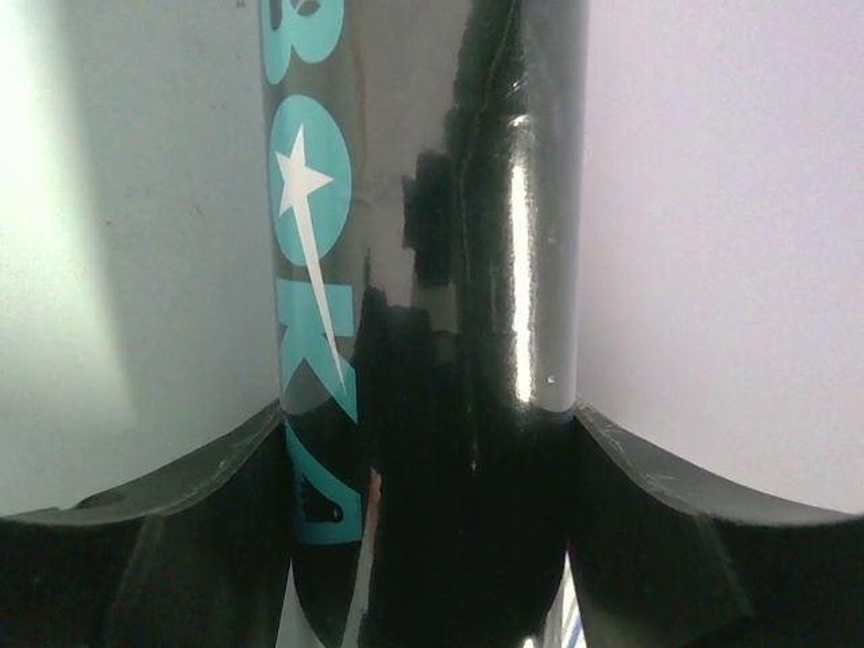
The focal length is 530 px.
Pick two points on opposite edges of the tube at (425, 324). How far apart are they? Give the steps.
True span: about 6.0 cm
Opposite edges: (280, 324), (574, 324)
Span in the image = 574 - 280 = 294 px
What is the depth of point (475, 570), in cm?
10.3
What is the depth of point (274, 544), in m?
0.108
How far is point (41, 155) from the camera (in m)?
0.094
